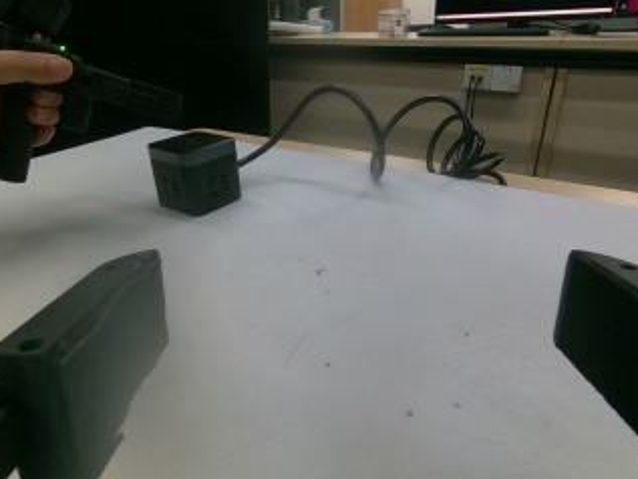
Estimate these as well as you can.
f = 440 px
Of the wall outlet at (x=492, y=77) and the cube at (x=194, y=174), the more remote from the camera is the wall outlet.
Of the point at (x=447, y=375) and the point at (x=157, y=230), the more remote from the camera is the point at (x=157, y=230).
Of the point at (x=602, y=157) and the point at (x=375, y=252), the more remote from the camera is the point at (x=602, y=157).
